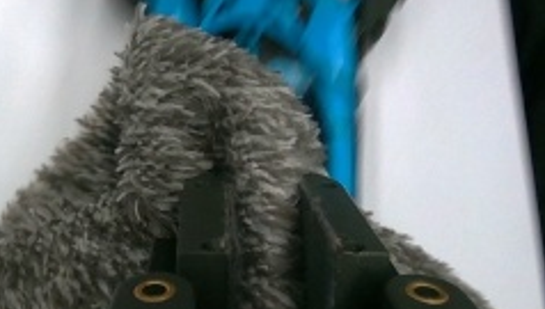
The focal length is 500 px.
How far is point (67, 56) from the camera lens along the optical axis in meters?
0.16

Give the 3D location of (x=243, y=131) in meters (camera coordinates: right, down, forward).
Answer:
(-0.006, -0.004, 0.098)

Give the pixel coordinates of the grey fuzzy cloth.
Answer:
(108, 280)

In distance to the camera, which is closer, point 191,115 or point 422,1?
point 191,115

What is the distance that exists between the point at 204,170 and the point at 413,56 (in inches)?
4.32

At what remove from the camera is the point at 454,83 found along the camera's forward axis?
17.9 centimetres

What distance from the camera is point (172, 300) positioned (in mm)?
65

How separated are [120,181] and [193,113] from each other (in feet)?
0.07

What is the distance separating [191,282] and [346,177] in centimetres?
5.9

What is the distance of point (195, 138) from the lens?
9.9cm

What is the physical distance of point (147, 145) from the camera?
0.10 metres

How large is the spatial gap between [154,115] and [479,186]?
114mm

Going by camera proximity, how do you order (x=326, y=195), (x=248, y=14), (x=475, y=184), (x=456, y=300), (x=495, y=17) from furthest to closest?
(x=495, y=17) → (x=475, y=184) → (x=248, y=14) → (x=326, y=195) → (x=456, y=300)

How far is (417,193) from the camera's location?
165 mm

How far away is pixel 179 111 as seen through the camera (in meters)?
0.10

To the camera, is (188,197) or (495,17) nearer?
(188,197)

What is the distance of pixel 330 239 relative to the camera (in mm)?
78

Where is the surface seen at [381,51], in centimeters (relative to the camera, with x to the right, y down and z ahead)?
(3.7, -3.5, 17.9)
